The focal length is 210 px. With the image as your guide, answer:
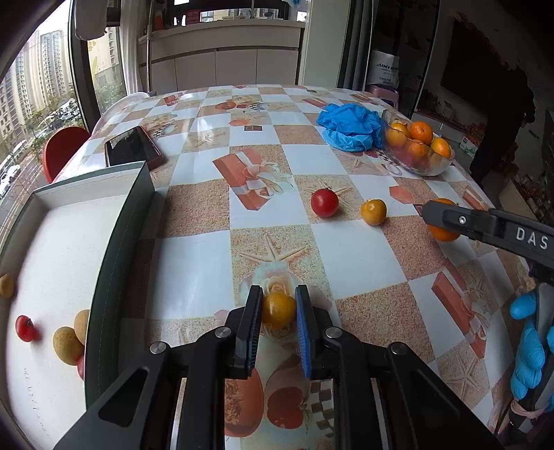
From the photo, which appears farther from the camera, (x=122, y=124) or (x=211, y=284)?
(x=122, y=124)

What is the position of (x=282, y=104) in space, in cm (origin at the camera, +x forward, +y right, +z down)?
(36.0, 0.5, -25.8)

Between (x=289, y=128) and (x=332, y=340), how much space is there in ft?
0.944

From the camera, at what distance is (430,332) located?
116 millimetres

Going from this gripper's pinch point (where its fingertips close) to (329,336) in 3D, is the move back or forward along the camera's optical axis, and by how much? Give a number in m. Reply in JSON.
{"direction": "back", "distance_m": 0.056}

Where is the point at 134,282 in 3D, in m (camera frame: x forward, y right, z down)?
(0.126, -0.104, 0.033)

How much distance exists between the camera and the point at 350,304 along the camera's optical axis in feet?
0.429

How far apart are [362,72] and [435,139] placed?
4.601ft

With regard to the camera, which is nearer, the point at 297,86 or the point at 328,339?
the point at 328,339

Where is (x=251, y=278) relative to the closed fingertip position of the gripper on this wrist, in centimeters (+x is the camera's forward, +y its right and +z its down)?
(0.7, -1.8, -0.8)

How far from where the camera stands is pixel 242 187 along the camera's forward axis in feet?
0.627

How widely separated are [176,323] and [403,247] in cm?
18.4

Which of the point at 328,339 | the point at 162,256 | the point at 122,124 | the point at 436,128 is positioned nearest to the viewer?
the point at 328,339

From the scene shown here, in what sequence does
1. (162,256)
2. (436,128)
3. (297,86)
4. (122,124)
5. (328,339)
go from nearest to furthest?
1. (328,339)
2. (162,256)
3. (122,124)
4. (297,86)
5. (436,128)

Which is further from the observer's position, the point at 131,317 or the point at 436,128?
the point at 436,128

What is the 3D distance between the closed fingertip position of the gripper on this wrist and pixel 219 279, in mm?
40

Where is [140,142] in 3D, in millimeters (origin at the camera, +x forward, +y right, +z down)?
(235, -197, -134)

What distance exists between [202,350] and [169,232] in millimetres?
118

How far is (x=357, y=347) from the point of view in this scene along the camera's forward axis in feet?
0.217

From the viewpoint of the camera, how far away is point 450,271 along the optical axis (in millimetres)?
150

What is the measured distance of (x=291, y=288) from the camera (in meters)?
0.135

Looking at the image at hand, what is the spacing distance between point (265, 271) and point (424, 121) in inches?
103.98

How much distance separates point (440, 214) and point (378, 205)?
0.175 feet

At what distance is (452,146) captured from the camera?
186.7 centimetres

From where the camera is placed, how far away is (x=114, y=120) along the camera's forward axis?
321 mm

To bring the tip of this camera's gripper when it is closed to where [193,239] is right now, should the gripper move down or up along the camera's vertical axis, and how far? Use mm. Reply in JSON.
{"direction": "up", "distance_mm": 33}

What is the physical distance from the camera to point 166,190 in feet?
0.608
